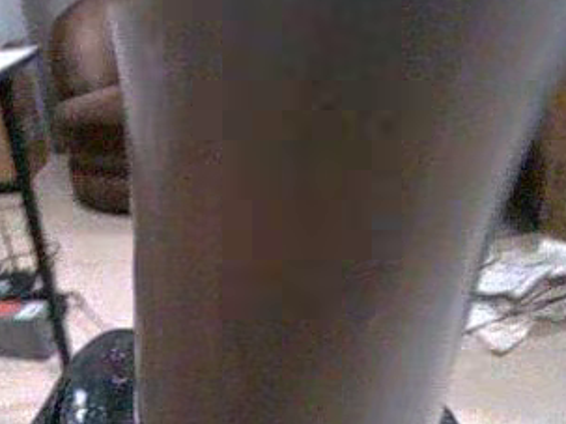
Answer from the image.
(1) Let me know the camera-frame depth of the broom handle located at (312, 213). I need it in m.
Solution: Around 0.049 m
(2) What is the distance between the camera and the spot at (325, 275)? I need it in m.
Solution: Around 0.051 m
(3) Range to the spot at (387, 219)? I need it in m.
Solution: Around 0.050 m
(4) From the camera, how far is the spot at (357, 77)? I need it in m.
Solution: Around 0.047 m
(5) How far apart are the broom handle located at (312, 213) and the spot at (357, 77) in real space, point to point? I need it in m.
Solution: Around 0.009 m
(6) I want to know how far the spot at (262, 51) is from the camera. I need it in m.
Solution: Around 0.047 m
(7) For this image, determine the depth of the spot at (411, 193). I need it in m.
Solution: Around 0.050 m
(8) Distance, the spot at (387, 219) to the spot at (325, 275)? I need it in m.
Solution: Around 0.005 m
